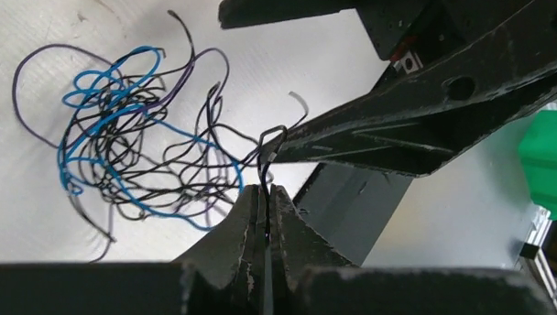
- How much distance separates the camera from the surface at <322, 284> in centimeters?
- About 3.4 cm.
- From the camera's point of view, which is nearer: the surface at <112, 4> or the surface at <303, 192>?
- The surface at <112, 4>.
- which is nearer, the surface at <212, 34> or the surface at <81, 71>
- The surface at <81, 71>.
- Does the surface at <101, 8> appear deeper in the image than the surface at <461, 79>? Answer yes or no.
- Yes.
